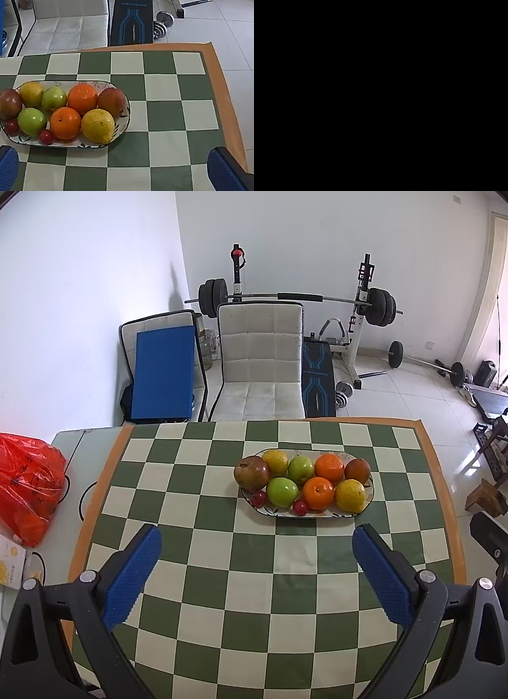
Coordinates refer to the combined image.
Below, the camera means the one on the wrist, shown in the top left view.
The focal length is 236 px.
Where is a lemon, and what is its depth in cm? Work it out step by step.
Pixel: (97, 126)
Endpoints: (81, 119), (115, 132)
Apparent span = sqrt((115 - 81)**2 + (132 - 119)**2) = 36 px
Physical span ~ 6.5 cm
Distance from the camera = focal length * physical span / apparent span = 236 * 6.5 / 36 = 42.6 cm
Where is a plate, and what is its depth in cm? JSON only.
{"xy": [125, 124], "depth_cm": 45.1}
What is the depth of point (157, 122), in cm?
48.3
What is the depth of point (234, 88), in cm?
142.1
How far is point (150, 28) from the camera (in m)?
1.59
